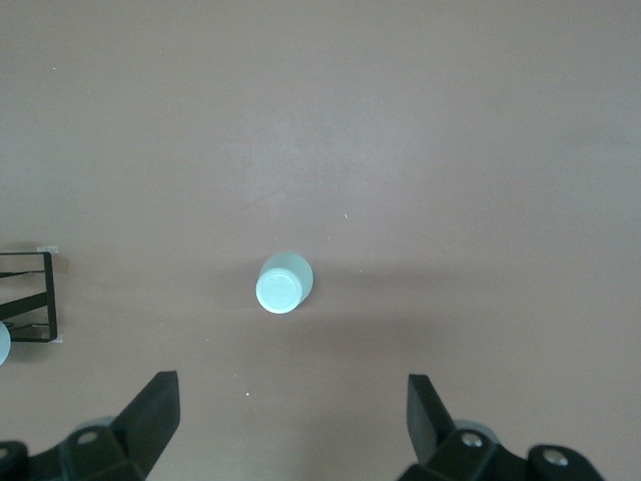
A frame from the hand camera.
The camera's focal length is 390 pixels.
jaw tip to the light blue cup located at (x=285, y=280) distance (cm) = 30.5
